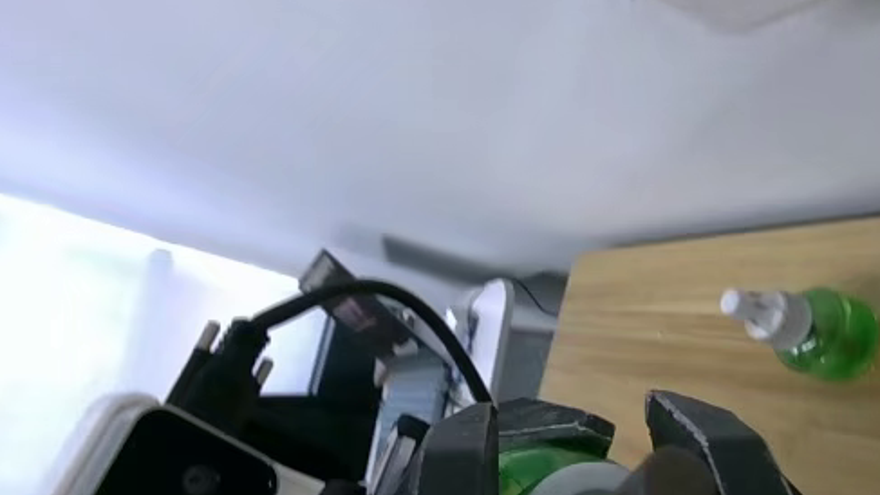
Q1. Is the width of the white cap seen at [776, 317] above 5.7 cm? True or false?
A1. false

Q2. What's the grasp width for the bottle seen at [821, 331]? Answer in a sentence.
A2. It's about 4.1 cm across.

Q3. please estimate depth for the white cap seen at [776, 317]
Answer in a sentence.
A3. The depth is 34.2 cm.

